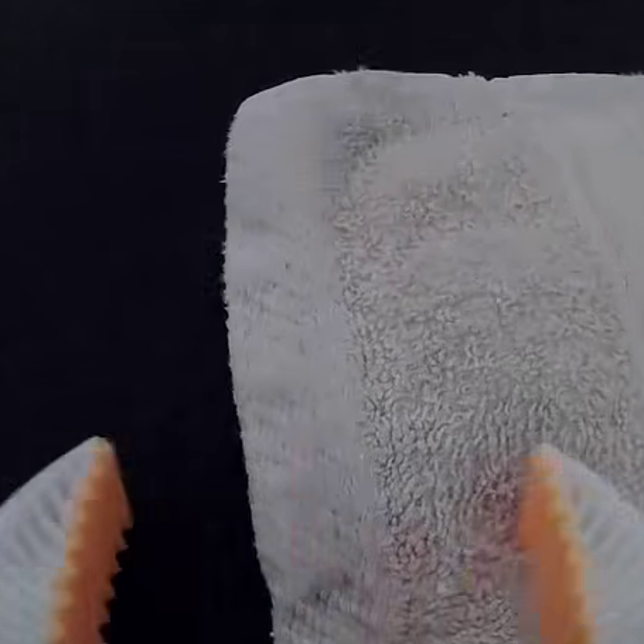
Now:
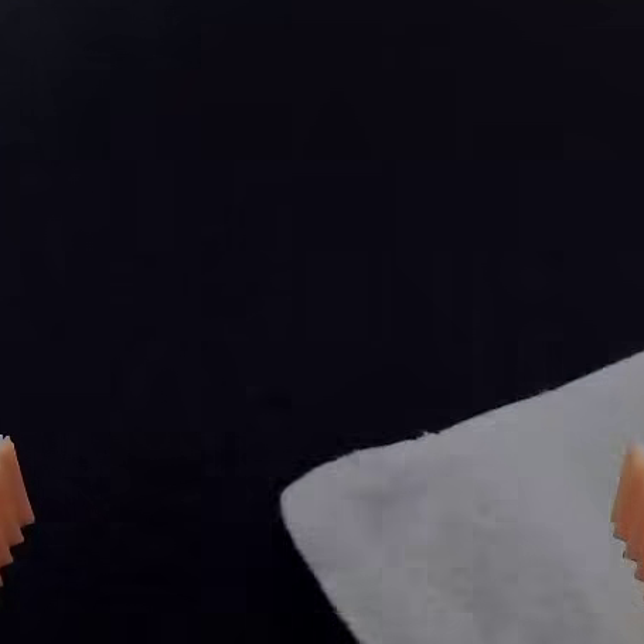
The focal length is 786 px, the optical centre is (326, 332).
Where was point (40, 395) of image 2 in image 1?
out of view
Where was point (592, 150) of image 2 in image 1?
out of view
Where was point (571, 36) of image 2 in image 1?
out of view
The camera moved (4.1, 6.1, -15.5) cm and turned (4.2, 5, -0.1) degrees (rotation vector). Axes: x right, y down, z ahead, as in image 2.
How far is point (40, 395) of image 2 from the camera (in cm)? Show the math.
Match in image 1: out of view, so can't triangulate
Depth ≈ 22.8 cm
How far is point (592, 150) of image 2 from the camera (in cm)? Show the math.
Match in image 1: out of view, so can't triangulate
Depth ≈ 32.1 cm
